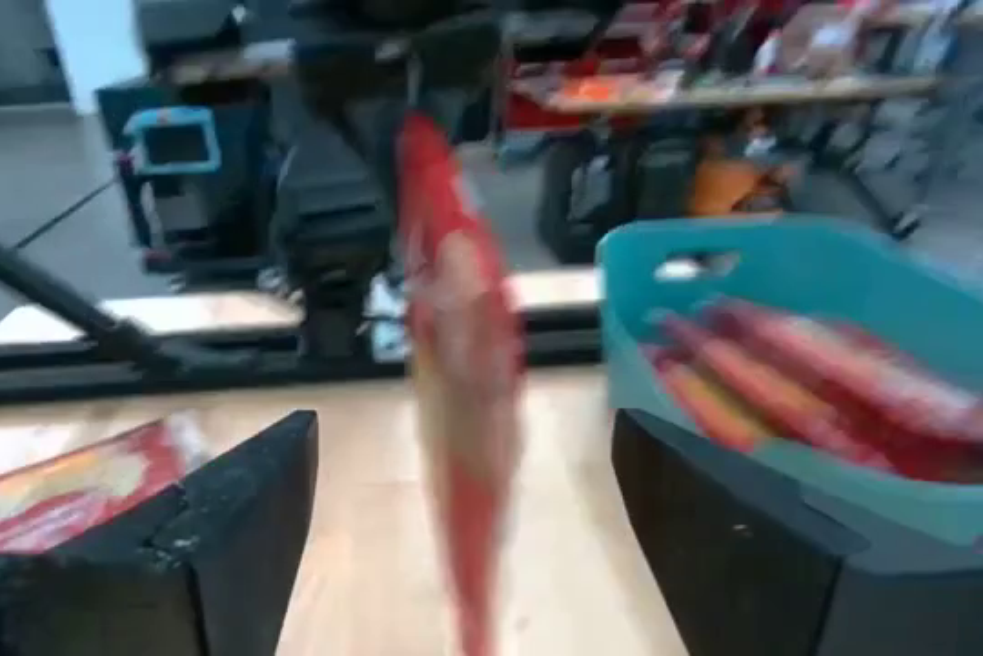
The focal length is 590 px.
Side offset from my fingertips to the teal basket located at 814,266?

Just about 0.278 m right.

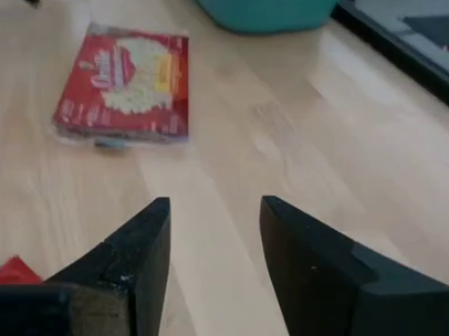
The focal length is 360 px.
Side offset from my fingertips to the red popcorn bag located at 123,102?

Just about 0.057 m left.

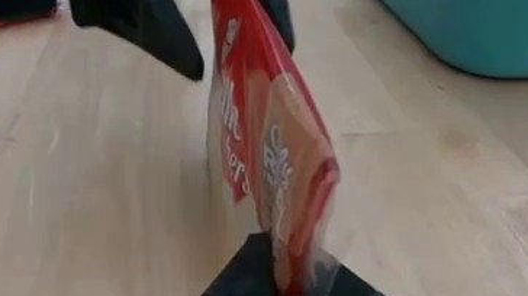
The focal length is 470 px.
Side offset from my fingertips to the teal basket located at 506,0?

Just about 0.162 m right.

